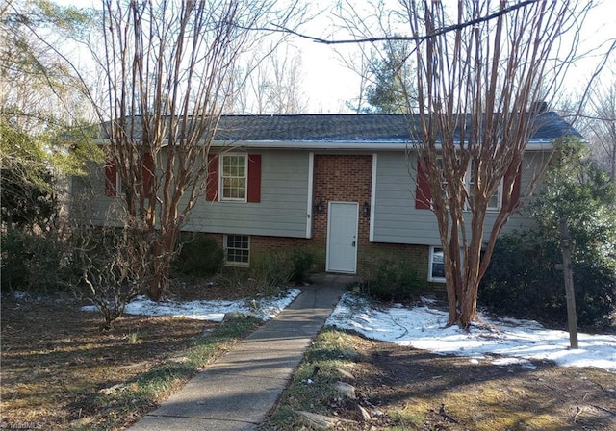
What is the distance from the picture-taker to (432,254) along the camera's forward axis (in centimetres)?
1148

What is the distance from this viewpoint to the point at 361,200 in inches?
464

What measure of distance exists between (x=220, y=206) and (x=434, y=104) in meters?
7.41

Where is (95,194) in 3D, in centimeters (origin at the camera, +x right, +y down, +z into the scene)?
(-499, -49, 1026)

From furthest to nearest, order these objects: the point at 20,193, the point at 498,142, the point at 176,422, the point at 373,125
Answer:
1. the point at 373,125
2. the point at 20,193
3. the point at 498,142
4. the point at 176,422

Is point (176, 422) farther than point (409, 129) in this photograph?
No

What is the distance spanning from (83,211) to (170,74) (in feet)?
10.9

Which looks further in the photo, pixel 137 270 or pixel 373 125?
pixel 373 125

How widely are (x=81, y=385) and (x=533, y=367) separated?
5291mm

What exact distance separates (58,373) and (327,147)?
8.18 m

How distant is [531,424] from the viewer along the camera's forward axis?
13.0ft

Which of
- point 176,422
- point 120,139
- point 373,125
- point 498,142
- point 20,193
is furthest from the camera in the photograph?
point 373,125

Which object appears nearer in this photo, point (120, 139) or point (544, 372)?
point (544, 372)

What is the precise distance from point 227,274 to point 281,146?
12.1 ft

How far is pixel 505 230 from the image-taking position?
10.8 metres

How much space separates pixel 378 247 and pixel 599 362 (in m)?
6.22

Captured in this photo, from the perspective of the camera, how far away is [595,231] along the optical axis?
857 cm

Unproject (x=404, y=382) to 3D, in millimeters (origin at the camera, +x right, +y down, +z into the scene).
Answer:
(1065, 1838, 4801)

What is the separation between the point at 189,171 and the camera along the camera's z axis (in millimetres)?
8305

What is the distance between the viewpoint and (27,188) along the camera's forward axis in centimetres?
938

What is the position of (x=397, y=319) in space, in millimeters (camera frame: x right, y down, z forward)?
(1645, 1909, 7973)

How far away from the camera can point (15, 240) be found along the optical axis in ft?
29.3

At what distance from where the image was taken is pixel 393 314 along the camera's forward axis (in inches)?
333
